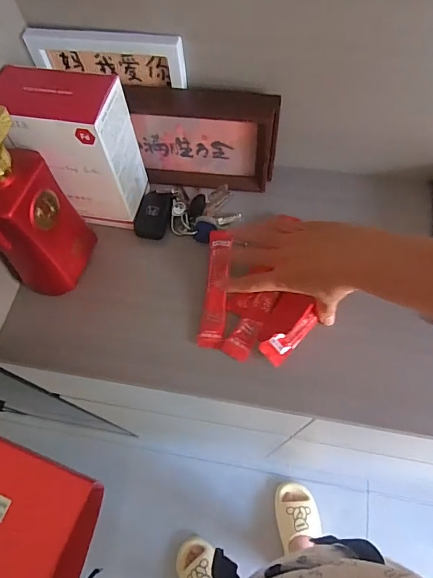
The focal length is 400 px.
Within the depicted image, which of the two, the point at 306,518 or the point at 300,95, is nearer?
the point at 300,95

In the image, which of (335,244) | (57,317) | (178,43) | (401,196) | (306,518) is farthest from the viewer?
(306,518)

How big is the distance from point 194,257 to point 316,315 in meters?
0.165

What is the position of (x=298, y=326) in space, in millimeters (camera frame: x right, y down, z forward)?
(92, 42, 444)

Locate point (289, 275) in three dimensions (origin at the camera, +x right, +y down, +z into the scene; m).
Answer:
(0.075, -0.014, 0.406)

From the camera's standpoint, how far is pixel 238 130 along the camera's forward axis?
1.539 feet

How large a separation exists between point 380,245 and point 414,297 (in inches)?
1.89

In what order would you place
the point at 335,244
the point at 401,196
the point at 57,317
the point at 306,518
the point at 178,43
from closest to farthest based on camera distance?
1. the point at 335,244
2. the point at 178,43
3. the point at 57,317
4. the point at 401,196
5. the point at 306,518

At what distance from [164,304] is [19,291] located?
0.178 m

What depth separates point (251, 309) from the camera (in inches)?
17.97

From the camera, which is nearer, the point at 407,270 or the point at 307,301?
the point at 407,270

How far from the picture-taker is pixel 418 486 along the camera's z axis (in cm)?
116.6

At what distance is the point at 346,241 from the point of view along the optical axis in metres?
0.344

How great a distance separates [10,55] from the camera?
1.368 ft

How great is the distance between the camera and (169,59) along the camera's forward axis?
0.429 meters

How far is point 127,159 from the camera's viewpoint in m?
0.450

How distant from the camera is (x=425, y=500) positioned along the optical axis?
1.153m

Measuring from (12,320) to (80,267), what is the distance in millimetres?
100

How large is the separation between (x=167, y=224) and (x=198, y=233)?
4.3 cm

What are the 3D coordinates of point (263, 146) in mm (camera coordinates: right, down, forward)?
(56, -170, 474)

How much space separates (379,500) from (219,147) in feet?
3.940

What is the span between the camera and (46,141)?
1.309 feet

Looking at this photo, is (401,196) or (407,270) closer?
(407,270)
